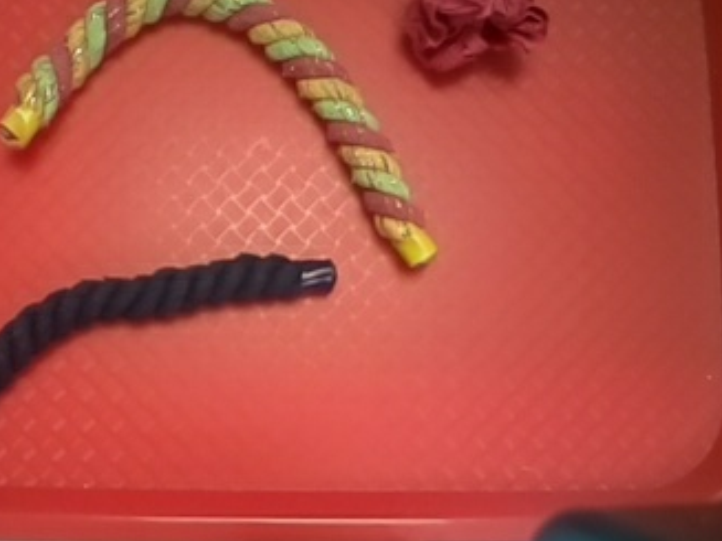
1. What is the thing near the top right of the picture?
It's a crumpled, dark pinkish-red piece of gathered fabric that looks like a hair scrunchie.
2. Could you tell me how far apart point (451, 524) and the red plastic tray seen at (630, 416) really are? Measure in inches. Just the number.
3.4
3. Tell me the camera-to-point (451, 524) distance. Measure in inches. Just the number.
10.5
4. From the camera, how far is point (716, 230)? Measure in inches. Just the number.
12.5
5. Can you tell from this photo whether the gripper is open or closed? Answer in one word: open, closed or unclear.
Unclear
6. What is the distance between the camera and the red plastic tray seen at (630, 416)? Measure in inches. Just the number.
11.7
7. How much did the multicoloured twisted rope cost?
I can't tell the rope's price from the photo.
